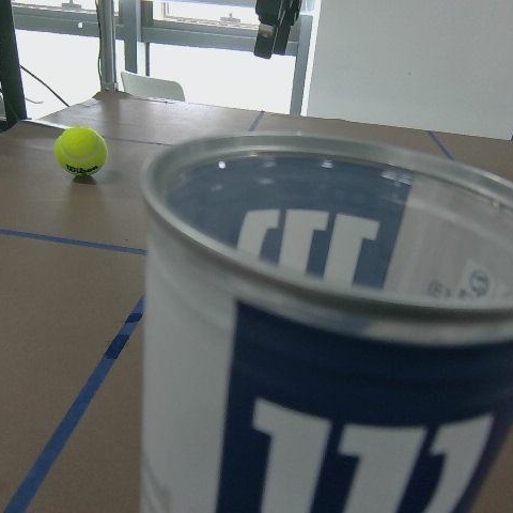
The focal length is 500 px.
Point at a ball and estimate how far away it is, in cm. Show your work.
Location: (80, 144)
Edge pixels: (63, 168), (97, 134)
Size in the image = √((97 − 63)² + (168 − 134)²) = 48 px
Actual size ≈ 6.5 cm
Depth = focal length × actual size / size in the image = 500 × 6.5 / 48 = 67.7 cm
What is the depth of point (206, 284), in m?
0.12
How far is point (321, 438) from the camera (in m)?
0.13
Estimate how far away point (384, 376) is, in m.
0.12
